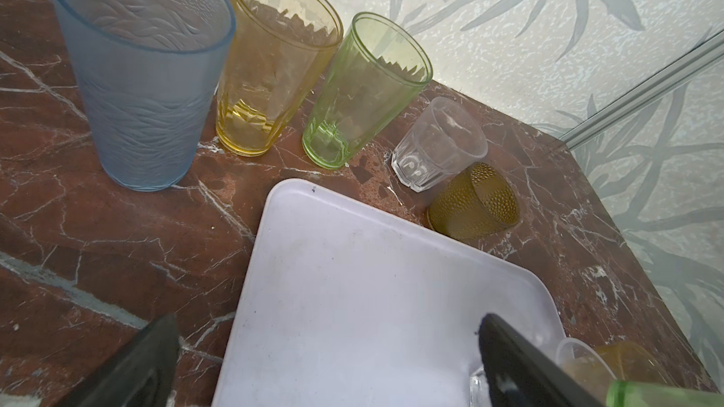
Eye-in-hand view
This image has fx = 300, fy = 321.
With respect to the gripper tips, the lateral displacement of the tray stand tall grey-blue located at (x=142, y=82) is 9.3 centimetres left.
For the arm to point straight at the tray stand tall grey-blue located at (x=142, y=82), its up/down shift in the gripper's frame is 5.4 centimetres up.
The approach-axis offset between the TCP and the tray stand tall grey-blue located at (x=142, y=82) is 8.6 centimetres.
